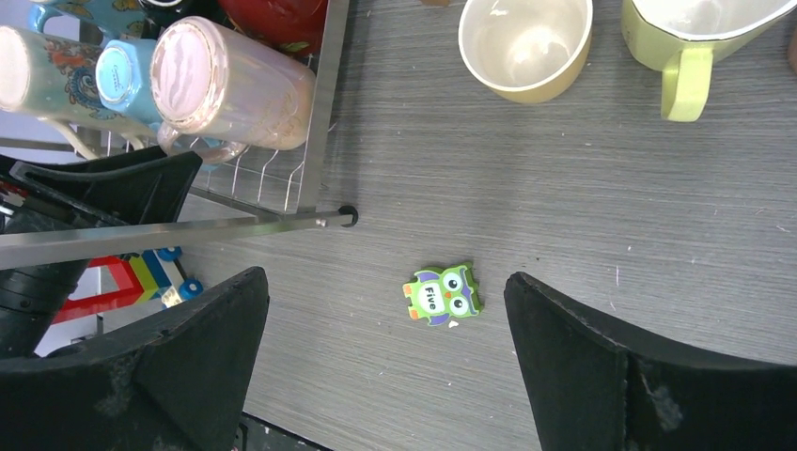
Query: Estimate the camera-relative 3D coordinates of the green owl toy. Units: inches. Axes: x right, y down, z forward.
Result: 1.9, 2.4, 15.2
